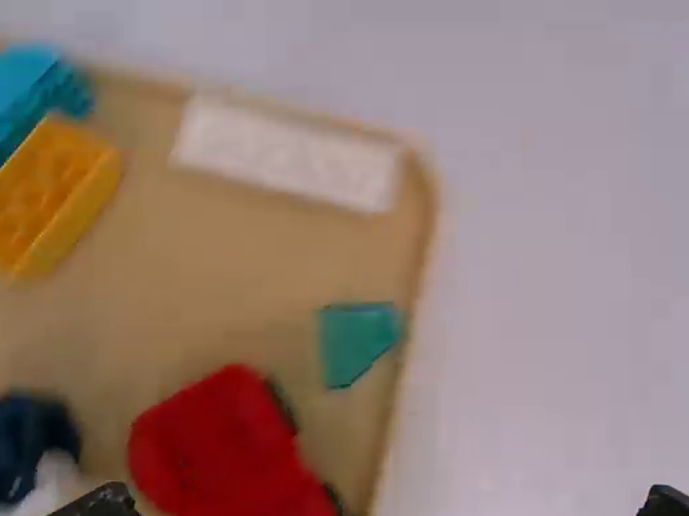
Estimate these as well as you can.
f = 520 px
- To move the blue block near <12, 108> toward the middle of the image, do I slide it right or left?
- Right
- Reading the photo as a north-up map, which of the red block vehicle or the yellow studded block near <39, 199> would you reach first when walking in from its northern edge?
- The yellow studded block
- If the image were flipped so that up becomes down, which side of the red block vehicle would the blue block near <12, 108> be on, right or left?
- Left
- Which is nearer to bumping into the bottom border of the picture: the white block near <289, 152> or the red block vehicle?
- The red block vehicle
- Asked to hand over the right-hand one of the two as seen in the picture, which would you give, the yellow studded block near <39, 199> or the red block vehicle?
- The red block vehicle
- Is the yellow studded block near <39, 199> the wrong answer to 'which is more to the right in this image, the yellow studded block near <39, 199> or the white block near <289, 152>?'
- Yes
